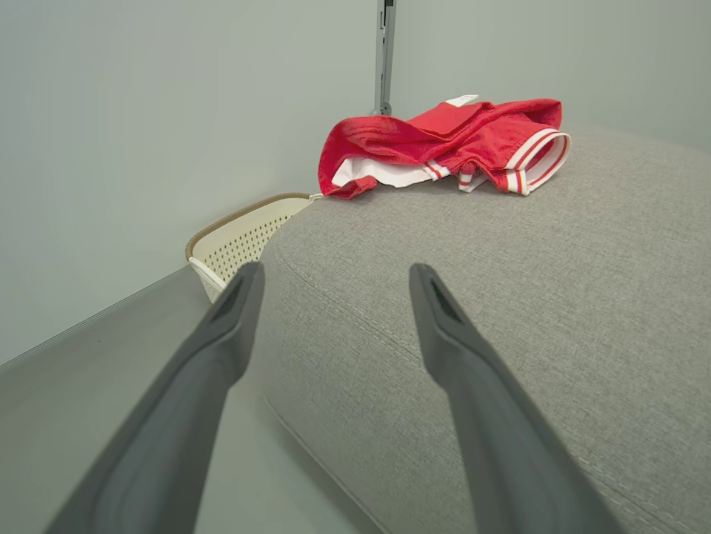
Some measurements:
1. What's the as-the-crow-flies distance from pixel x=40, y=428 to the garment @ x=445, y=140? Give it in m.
About 0.631 meters.
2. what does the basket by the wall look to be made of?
It looks like molded plastic.
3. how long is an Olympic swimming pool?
An Olympic swimming pool is 50 meters long.
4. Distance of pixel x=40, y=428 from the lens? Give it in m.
It's roughly 0.449 meters from the lens.
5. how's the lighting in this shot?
Soft and even, no harsh shadows.
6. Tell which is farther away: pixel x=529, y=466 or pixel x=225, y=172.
Pixel x=225, y=172 sits farther back.
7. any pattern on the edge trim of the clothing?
Yes, the trim has red and white stripes.
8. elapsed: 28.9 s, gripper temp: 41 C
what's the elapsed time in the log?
The elapsed time is 28.9 s.
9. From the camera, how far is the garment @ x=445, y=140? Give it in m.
Estimated at 0.369 meters.
